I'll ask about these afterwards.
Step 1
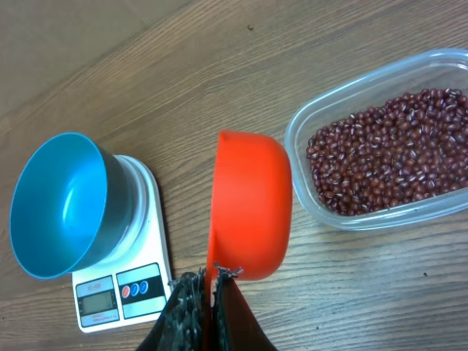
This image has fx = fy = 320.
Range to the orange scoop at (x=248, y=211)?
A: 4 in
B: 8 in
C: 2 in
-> A: 4 in
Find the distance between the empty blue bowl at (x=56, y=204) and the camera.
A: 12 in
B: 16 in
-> B: 16 in
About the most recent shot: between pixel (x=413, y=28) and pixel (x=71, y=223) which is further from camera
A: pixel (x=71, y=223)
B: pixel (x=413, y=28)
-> A: pixel (x=71, y=223)
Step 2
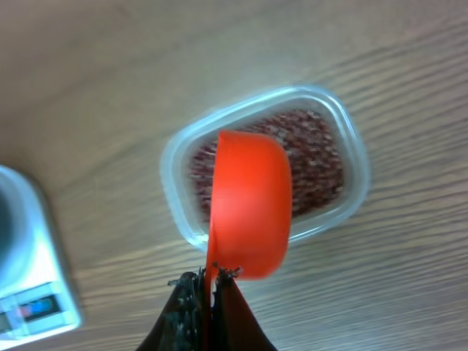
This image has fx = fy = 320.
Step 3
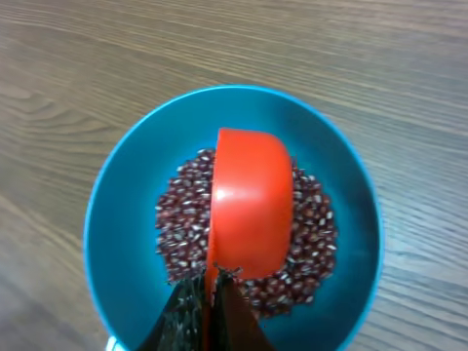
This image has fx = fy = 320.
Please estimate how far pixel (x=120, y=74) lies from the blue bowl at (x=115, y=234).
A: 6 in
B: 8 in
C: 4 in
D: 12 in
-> B: 8 in
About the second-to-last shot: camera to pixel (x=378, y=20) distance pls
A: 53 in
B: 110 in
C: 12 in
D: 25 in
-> C: 12 in
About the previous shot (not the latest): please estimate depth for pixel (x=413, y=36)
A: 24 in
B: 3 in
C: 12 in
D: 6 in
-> C: 12 in
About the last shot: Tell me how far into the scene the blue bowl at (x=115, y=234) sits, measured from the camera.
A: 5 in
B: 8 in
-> B: 8 in
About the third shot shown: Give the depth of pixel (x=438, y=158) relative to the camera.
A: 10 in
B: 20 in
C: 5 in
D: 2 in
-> A: 10 in
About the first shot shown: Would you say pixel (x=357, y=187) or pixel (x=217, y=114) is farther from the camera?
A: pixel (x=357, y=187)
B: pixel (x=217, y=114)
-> B: pixel (x=217, y=114)
